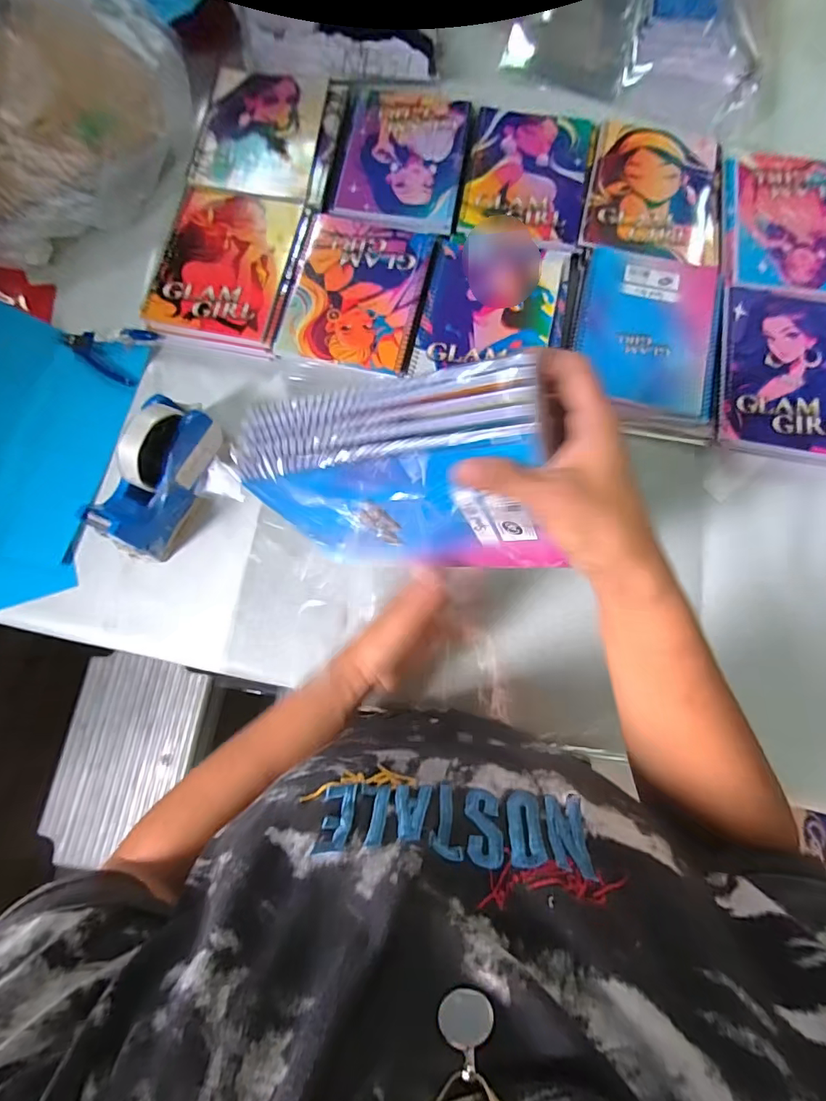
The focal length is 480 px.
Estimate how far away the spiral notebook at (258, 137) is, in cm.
61.6
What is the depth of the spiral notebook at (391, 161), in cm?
61.0
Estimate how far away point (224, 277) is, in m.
0.570
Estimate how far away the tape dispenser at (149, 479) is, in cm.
48.5
